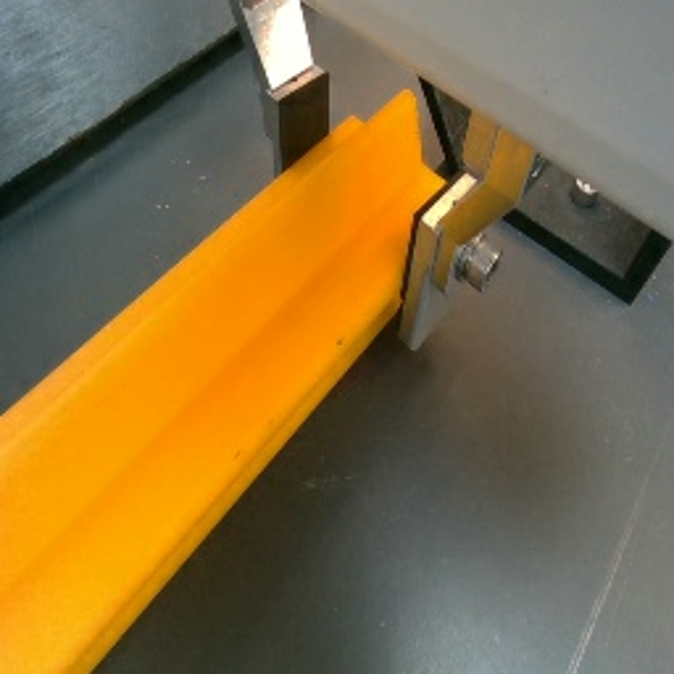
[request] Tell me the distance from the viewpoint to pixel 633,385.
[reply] about 139 millimetres
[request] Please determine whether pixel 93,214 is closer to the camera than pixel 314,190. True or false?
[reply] false
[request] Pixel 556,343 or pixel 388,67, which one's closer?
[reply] pixel 556,343
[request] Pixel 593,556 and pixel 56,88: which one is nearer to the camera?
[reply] pixel 593,556
